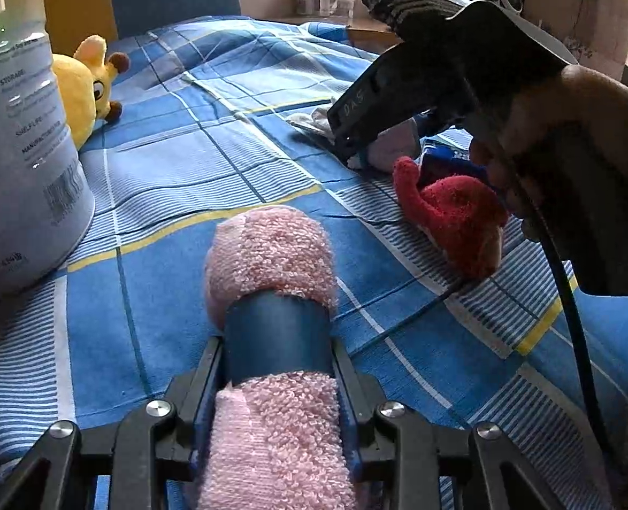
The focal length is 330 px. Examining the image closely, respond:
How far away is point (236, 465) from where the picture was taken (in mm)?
68

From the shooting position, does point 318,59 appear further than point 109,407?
Yes

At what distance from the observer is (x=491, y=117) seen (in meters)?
0.126

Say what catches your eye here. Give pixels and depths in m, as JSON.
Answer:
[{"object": "yellow plush toy", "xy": [83, 90], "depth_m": 0.195}, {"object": "rolled pink towel", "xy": [269, 250], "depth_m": 0.116}, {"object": "blue checked bedcover", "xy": [180, 139], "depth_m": 0.261}]

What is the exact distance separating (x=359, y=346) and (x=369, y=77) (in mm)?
125

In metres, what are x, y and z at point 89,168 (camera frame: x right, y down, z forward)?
(-0.183, -0.074, 0.219)

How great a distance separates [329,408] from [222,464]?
0.033 m

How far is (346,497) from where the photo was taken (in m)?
0.066

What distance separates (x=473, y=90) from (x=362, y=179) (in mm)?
120

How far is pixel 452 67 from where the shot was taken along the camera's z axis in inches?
4.53

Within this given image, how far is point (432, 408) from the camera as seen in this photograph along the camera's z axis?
109mm

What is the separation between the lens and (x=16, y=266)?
4.81 inches

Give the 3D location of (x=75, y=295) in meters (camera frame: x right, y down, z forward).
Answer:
(-0.119, 0.021, 0.133)

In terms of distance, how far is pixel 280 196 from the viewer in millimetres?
205

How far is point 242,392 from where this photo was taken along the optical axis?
8.7 cm

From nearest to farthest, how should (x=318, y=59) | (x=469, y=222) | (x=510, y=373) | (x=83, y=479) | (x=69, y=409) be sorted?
(x=83, y=479)
(x=69, y=409)
(x=510, y=373)
(x=469, y=222)
(x=318, y=59)

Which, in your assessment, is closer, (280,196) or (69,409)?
(69,409)

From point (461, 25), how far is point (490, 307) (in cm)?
13.0
